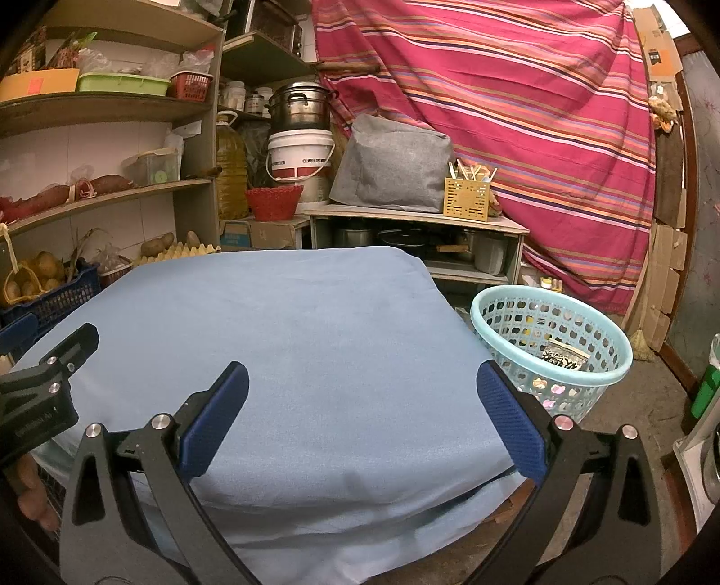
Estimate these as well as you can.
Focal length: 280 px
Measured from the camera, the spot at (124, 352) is 256 millimetres away.
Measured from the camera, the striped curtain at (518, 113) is 911 millimetres away.
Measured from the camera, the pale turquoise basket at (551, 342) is 395 millimetres away.
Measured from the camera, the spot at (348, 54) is 1037 millimetres away.
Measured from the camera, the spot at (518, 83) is 844 millimetres away.
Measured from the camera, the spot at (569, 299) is 372 millimetres away.
